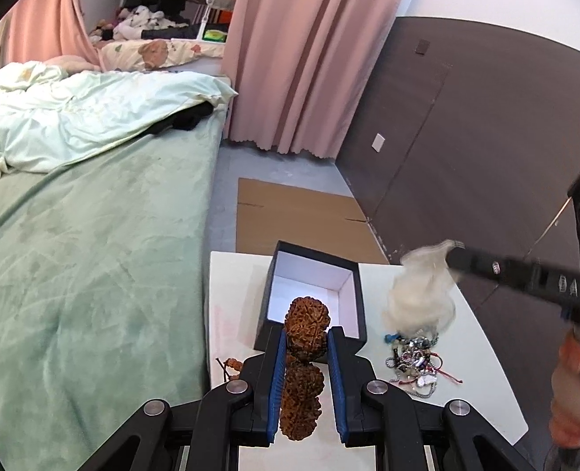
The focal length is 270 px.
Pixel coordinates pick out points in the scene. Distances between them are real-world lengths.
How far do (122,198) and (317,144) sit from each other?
1.501 meters

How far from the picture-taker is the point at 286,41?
1241 mm

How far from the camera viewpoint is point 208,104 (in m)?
0.721

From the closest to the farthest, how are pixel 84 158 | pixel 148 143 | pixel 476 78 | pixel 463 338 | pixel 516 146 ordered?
pixel 463 338, pixel 84 158, pixel 148 143, pixel 516 146, pixel 476 78

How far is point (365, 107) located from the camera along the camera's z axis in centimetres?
155.1

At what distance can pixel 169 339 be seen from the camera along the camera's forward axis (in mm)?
245

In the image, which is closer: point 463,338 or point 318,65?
point 463,338

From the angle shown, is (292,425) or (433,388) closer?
(292,425)

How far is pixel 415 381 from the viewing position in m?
0.278

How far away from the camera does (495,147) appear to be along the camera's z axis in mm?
689

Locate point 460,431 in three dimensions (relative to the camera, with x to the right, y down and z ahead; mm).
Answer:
(44, 49, 46)

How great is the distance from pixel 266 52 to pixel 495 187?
1.325 m

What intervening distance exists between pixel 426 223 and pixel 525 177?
47.0cm

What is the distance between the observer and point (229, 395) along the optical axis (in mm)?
71

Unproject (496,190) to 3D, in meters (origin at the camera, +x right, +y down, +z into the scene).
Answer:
(0.652, -0.163, 0.684)

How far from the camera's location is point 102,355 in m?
0.204

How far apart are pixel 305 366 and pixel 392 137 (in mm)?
1390

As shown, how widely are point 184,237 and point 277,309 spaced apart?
167 mm

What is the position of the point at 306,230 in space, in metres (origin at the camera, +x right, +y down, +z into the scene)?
(0.072, -0.023, 1.208)

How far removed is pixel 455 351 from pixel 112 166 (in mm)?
688

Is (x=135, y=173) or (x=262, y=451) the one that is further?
(x=135, y=173)

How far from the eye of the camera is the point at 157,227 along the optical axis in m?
0.361

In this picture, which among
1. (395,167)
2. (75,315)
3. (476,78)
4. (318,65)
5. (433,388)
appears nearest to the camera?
(75,315)
